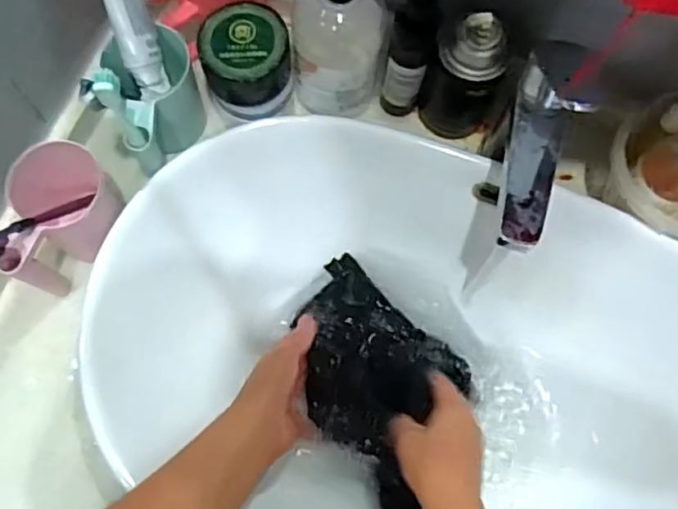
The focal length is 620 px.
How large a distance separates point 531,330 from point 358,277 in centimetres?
17.5

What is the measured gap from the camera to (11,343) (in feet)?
1.765

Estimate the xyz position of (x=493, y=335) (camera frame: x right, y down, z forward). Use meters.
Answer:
(0.152, 0.082, 0.622)

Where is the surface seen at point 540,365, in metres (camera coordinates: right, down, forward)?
(0.192, 0.107, 0.603)

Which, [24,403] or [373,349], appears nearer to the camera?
[24,403]

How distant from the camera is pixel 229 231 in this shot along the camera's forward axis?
0.589 metres

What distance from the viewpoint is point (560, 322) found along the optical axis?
59.7cm

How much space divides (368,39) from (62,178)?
30.0cm

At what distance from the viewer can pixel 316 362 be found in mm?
594

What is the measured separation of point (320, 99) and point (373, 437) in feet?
1.061

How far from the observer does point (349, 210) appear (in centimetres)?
62.6

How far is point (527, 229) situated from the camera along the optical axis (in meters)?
0.465

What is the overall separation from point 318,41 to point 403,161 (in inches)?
5.58

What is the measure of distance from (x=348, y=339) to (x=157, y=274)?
19.1cm

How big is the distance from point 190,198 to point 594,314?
0.383m

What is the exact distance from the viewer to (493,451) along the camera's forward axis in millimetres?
604

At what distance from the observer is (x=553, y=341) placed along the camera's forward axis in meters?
0.599

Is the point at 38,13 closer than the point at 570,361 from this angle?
Yes

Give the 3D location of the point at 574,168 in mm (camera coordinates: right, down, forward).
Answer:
(225, -81, 619)

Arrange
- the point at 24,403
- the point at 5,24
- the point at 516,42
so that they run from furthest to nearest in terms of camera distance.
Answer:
the point at 516,42, the point at 24,403, the point at 5,24

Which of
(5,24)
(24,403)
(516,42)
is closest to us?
(5,24)

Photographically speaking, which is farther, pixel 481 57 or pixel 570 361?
pixel 570 361

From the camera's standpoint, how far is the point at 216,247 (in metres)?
0.586
